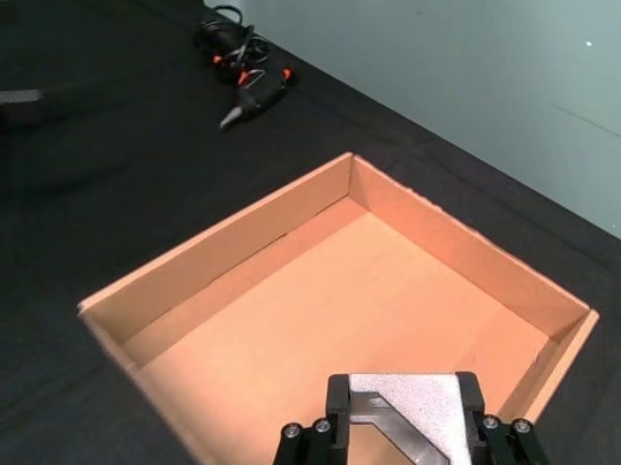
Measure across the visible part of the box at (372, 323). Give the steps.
Real size ≈ 21.3 cm
Opposite edges: (176, 432), (503, 251)
Size in the image = √((503 − 176)² + (432 − 251)²) = 374 px
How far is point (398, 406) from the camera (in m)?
0.147
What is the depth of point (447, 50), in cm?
70.4
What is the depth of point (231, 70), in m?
0.445
